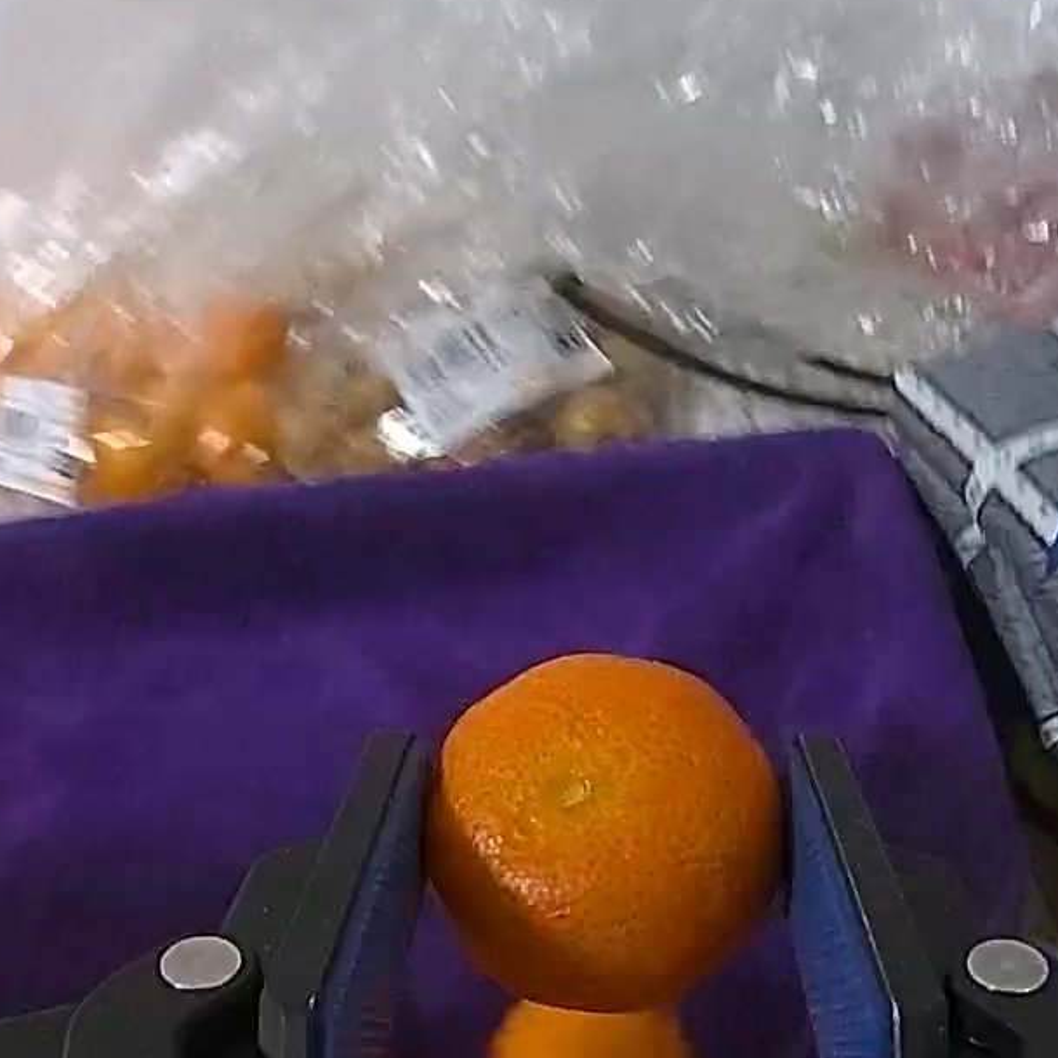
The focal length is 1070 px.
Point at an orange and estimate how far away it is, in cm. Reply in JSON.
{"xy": [607, 800], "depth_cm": 10.3}
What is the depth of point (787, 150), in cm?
30.2
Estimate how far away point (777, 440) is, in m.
0.225
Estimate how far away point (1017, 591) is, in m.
0.184
